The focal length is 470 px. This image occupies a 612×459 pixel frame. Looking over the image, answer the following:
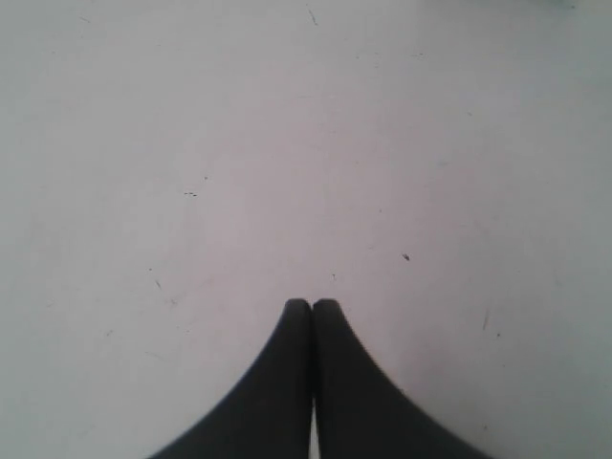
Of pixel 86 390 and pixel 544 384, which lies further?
pixel 86 390

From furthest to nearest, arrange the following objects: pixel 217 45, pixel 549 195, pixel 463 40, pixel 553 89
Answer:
pixel 217 45
pixel 463 40
pixel 553 89
pixel 549 195

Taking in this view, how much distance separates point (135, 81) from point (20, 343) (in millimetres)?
246

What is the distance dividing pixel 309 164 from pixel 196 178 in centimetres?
8.0

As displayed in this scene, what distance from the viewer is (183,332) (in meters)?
0.252

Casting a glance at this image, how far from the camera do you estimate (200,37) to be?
45.6cm

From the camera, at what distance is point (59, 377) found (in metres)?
0.247

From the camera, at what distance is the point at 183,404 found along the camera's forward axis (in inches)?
9.02

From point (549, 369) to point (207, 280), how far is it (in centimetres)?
17.8

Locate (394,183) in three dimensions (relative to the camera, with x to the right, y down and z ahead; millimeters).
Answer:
(58, -16, 302)

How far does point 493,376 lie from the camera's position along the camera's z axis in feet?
0.710

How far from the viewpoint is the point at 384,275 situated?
25.8 cm

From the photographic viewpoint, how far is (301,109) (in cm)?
36.5

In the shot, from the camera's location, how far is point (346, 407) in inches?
2.83

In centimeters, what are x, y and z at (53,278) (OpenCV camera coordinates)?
(-15.3, 4.3, 28.9)

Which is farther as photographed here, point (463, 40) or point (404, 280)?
point (463, 40)

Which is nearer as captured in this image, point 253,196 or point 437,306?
point 437,306

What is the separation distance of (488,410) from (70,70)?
44.3cm

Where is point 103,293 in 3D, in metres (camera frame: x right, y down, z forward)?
(-0.117, 0.050, 0.277)

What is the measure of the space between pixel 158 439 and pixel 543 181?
252mm

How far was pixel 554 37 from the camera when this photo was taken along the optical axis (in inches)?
14.42

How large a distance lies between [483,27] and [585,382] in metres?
0.294

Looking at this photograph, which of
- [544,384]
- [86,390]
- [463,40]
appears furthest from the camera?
[463,40]
